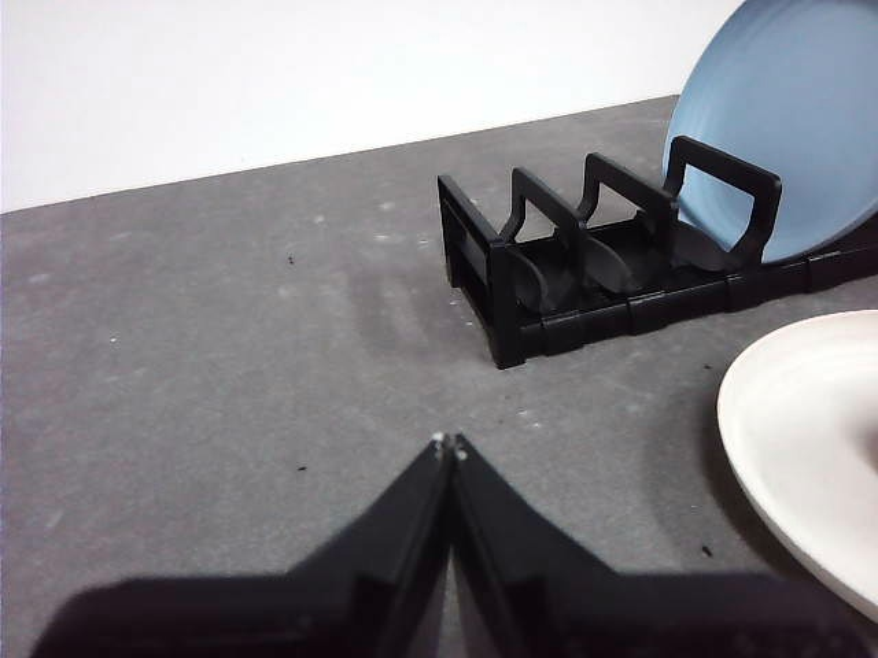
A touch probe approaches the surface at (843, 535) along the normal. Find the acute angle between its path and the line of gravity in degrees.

3

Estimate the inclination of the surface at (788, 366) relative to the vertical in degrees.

41

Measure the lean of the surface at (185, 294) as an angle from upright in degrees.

90

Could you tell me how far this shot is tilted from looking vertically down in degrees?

58

